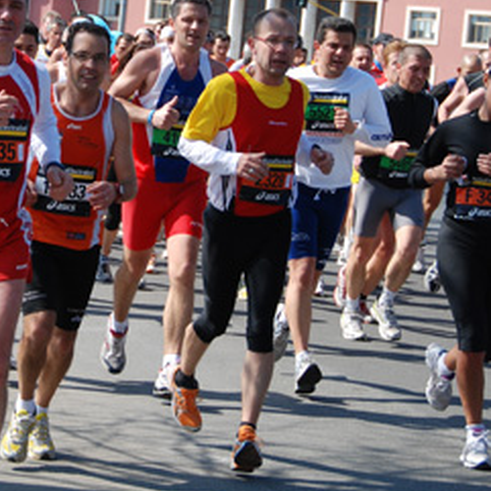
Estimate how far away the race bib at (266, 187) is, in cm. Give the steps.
Edges: (237, 185), (293, 185)
True size ≈ 25.6 cm
Size in the image = 293 - 237 = 56 px
Focal length ≈ 1590 px
Depth = focal length * true size / size in the image = 1590 * 25.6 / 56 = 726.9 cm
